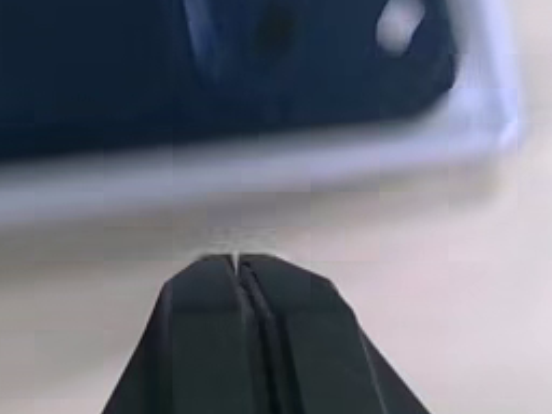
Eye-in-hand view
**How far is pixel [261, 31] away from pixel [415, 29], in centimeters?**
2.9 cm

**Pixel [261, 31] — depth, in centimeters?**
11.7 cm

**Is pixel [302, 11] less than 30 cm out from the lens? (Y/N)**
Y

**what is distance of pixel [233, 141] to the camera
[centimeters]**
11.6 cm

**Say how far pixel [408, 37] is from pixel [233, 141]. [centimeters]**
3.5 cm

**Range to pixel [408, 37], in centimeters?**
13.4 cm

